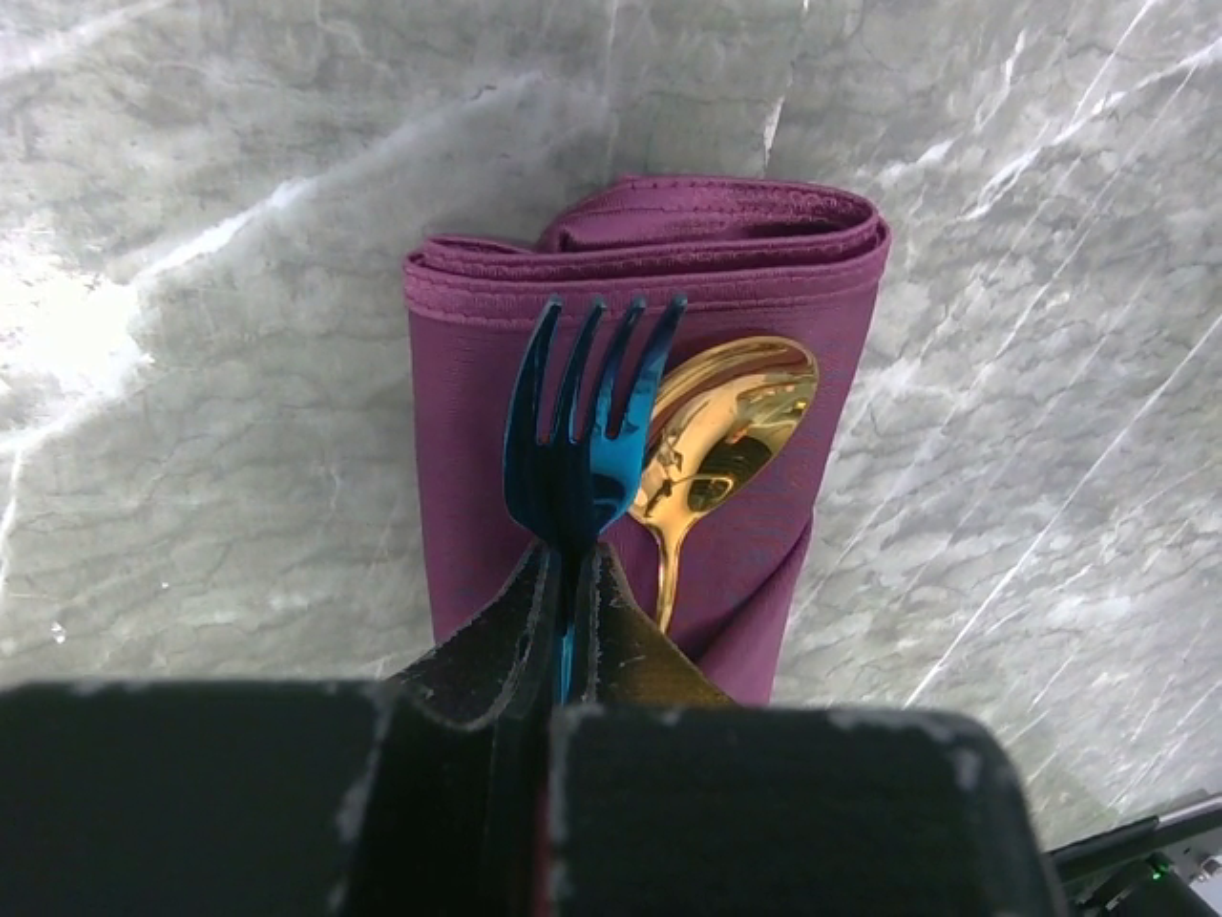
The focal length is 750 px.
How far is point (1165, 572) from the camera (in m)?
0.288
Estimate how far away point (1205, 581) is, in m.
0.305
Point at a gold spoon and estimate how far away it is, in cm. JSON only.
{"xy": [732, 405], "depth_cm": 13.2}
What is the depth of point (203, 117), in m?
0.108
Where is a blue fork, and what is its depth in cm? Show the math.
Pixel: (575, 478)
Edge pixels: (505, 469), (629, 502)
Size in pixels = sqrt((629 - 505)^2 + (502 - 469)^2) = 128 px
Real size ≈ 2.2 cm
Depth = focal length * real size / size in pixels = 750 * 2.2 / 128 = 12.9 cm
